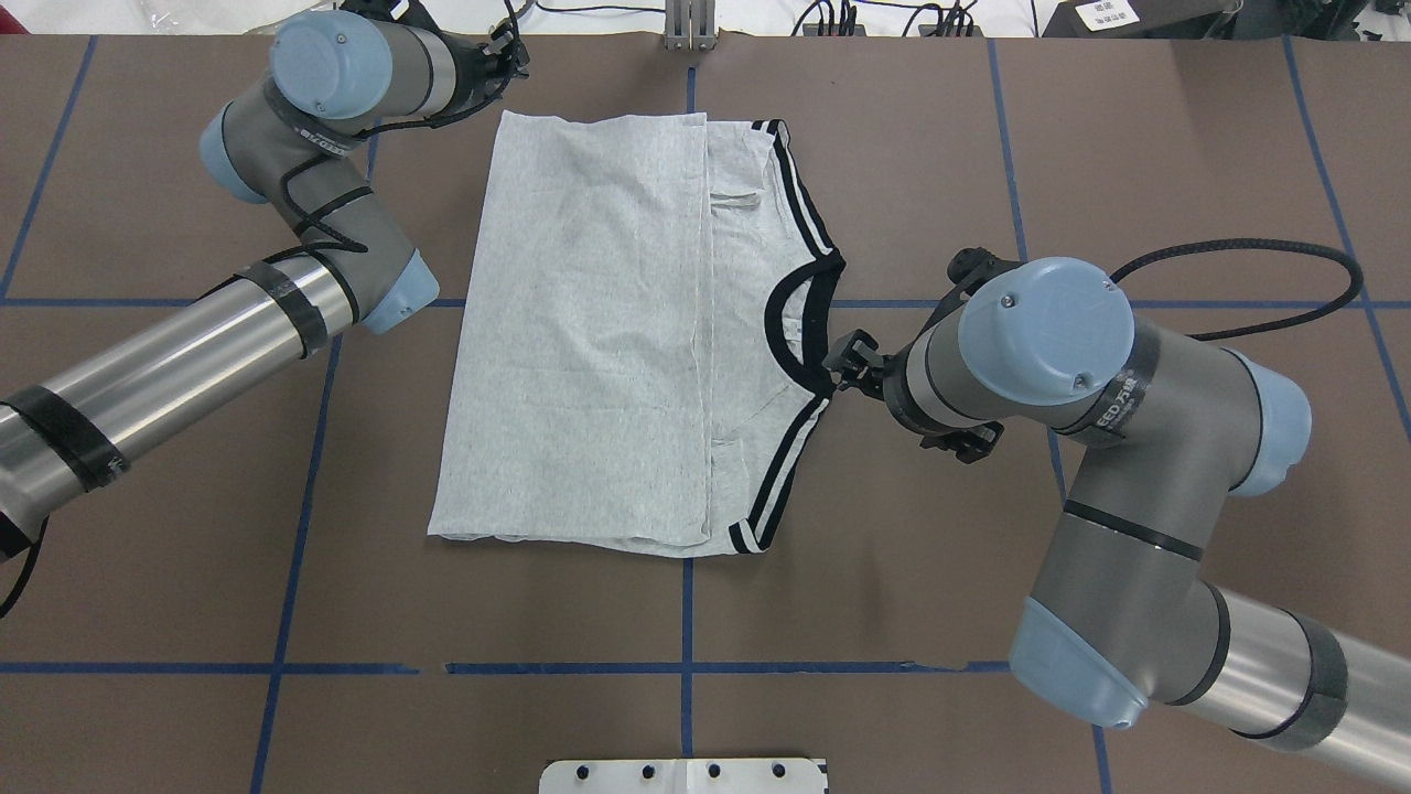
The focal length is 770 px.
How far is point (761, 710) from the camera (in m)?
0.742
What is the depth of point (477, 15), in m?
1.193
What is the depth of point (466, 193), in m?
0.946
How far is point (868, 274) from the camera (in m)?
0.916
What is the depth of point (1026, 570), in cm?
79.3
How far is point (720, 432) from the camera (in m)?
0.835
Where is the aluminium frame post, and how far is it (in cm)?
(688, 24), 99.2 cm
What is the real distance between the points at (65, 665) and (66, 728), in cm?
5.8
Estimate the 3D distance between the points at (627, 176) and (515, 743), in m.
0.636
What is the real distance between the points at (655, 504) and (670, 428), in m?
0.087
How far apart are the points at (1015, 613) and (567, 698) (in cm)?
45.5
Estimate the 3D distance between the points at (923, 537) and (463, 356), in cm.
53.7
